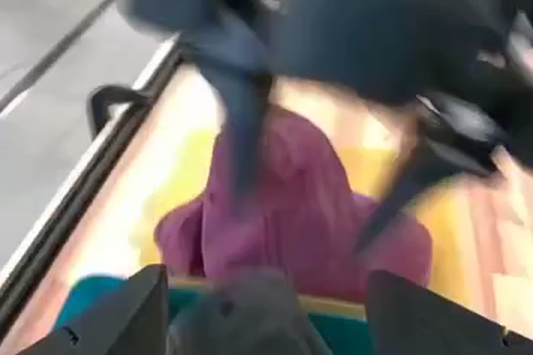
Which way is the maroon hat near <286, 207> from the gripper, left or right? right
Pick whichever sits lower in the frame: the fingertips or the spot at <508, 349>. the spot at <508, 349>
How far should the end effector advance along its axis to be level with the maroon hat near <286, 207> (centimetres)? about 23.3 cm
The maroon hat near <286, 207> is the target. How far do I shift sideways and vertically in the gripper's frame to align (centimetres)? 3.1 cm right and 6.7 cm down
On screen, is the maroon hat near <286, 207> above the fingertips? yes
